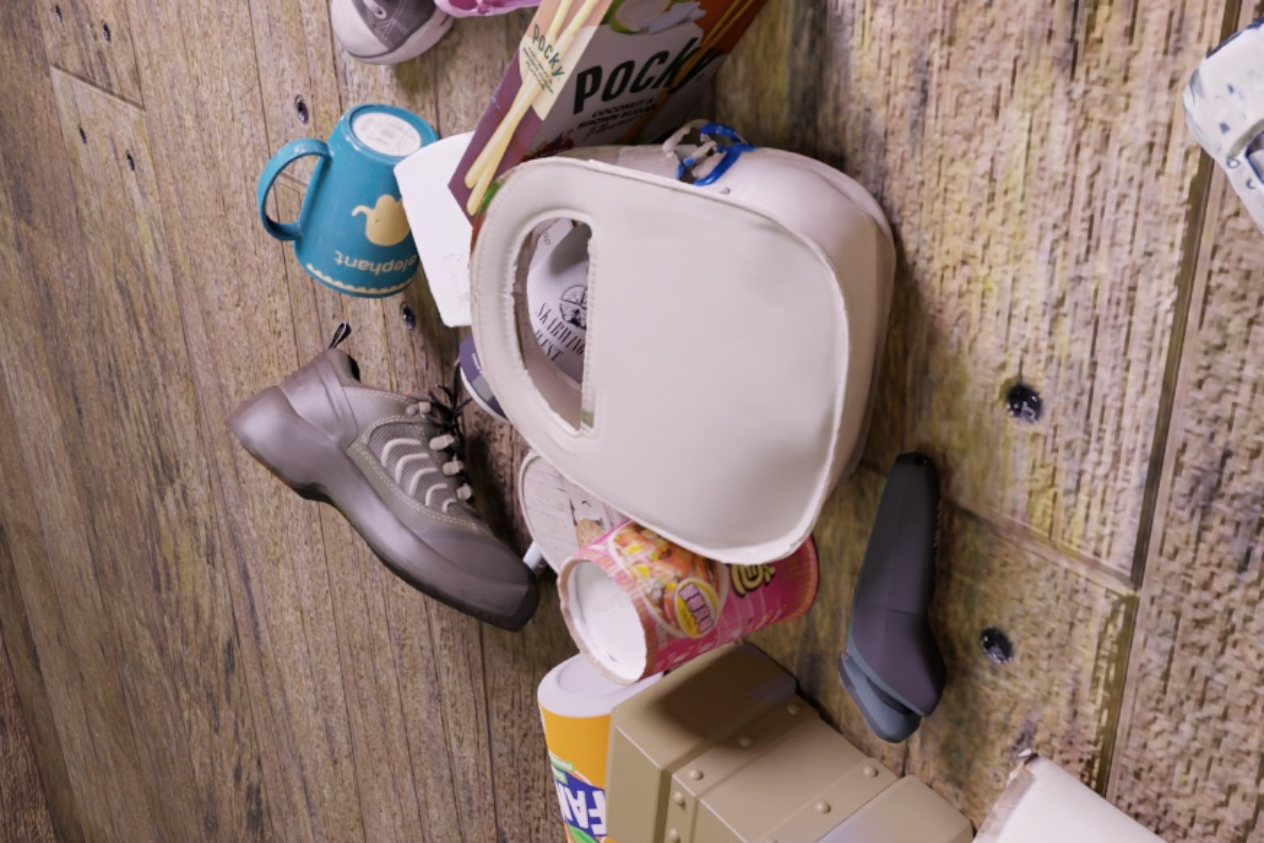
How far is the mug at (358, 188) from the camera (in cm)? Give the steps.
Endpoints: (362, 103), (362, 298)
True size ≈ 12.3 cm
Apparent size = 298 − 103 = 195 px
Focal length ≈ 1330 px
Depth = focal length × true size / apparent size = 1330 × 12.3 / 195 = 83.9 cm
